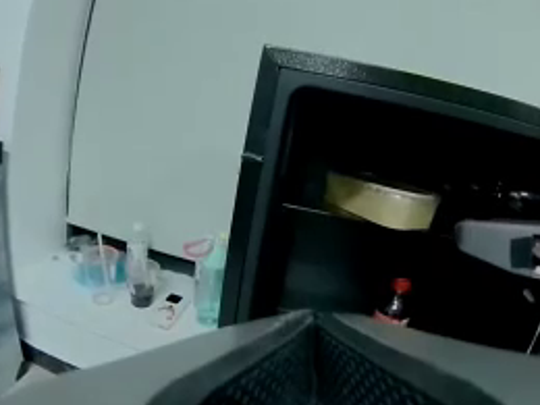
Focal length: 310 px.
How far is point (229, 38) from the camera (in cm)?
81.0
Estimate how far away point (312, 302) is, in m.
0.62
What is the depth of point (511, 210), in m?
0.33
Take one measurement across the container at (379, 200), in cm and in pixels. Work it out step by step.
Actual span ≈ 14.8 cm
Edge pixels: (325, 193), (433, 216)
Span in the image = √((433 - 325)² + (216 - 193)²) = 110 px
